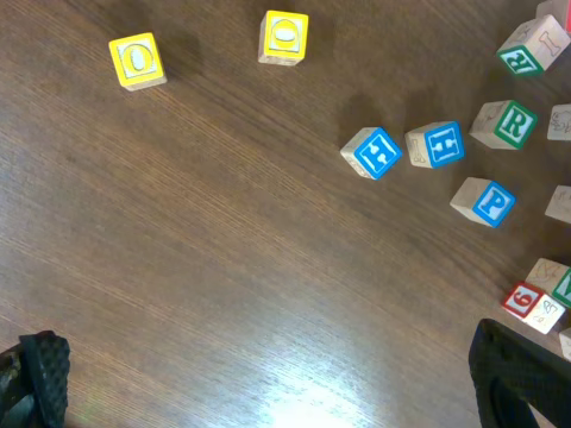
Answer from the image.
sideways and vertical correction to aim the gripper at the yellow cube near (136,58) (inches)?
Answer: 3.2 inches left / 2.1 inches up
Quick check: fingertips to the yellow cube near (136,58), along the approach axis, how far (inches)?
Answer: 8.3 inches
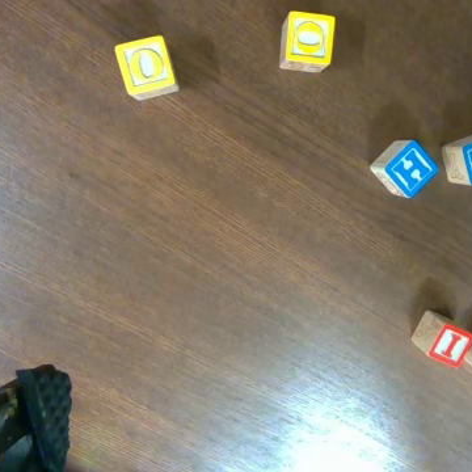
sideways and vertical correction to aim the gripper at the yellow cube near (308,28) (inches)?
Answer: 0.8 inches right / 2.9 inches up
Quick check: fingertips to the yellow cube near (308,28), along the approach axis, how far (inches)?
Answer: 9.1 inches
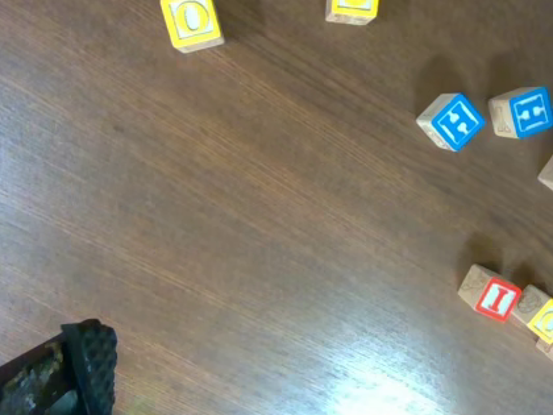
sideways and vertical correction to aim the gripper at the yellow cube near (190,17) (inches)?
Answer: 3.2 inches left / 2.1 inches up
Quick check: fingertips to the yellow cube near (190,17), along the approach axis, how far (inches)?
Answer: 8.3 inches
